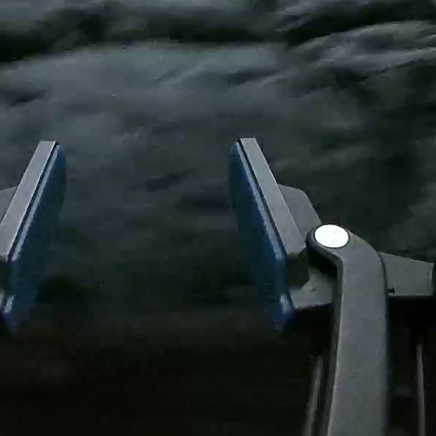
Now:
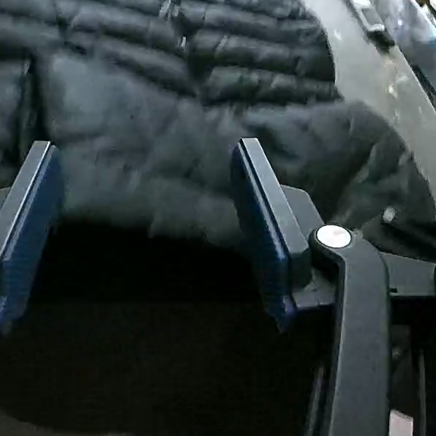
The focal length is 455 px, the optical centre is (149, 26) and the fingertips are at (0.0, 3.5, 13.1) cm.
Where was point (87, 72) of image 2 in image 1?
[96, 53]
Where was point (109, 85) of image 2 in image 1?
[123, 66]
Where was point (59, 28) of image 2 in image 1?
out of view
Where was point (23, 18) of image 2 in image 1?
out of view
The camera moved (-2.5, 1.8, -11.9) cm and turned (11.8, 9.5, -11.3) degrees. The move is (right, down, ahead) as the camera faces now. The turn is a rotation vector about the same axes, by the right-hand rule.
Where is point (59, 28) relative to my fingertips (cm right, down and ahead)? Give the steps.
In image 1: out of view, so can't triangulate
Depth by eye ≈ 38.6 cm
Right of the camera ≈ -7.8 cm
Down from the camera ≈ 0.2 cm
Offset = (right, down, depth) − fingertips = (-7.8, 0.2, 38.6) − (0.0, 3.5, 13.1) = (-7.8, -3.3, 25.5) cm
Between the fingers? no
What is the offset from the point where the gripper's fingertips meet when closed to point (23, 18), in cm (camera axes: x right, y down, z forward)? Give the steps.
In image 1: out of view, so can't triangulate
Depth by eye ≈ 37.1 cm
Right of the camera ≈ -10.6 cm
Down from the camera ≈ -0.7 cm
Offset = (right, down, depth) − fingertips = (-10.6, -0.7, 37.1) − (0.0, 3.5, 13.1) = (-10.6, -4.2, 24.0) cm
Between the fingers? no
